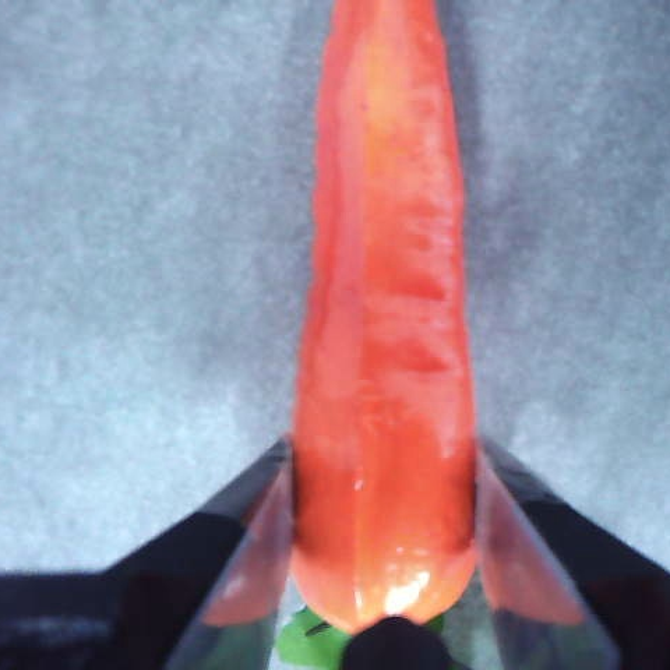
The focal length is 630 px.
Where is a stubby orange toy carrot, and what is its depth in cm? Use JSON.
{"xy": [384, 454], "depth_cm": 11.0}
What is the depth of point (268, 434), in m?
0.152
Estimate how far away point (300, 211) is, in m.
0.141
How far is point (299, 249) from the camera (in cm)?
14.3
